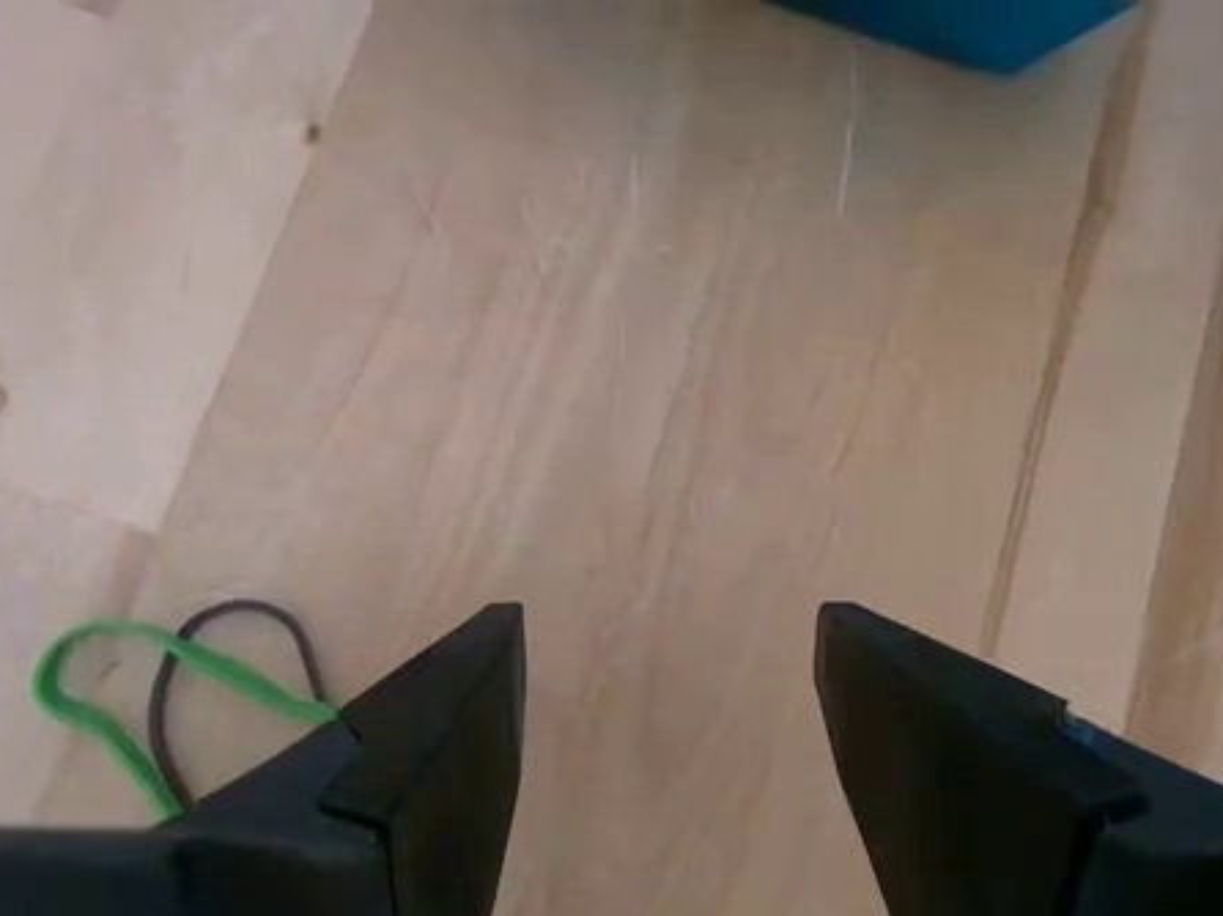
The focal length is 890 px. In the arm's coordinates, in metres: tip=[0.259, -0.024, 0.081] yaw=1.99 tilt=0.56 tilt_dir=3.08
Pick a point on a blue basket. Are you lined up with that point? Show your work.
Blue basket: pixel (1002, 50)
Spot straight below the gripper: (528, 647)
Offset right in the picture ≈ 0.117 m
Offset up in the picture ≈ 0.148 m
Picture right, in the arm's axes = (cos(yaw), sin(yaw)) = (cos(1.99), sin(1.99)) = (-0.407, 0.913)
Picture up, in the arm's axes = (-sin(yaw), cos(yaw)) = (-0.913, -0.407)
Move = offset right × picture right + offset up × picture up = 0.117 × (-0.407, 0.913) + 0.148 × (-0.913, -0.407) = (-0.183, 0.047) m
New position = tip + move = (0.259, -0.024) + (-0.183, 0.047) = (0.076, 0.023) m
Distance to move = √((-0.183)² + 0.047²) = 0.189 m
Lined up (within 0.02 m)? 0.189 ≥ 0.02, so no
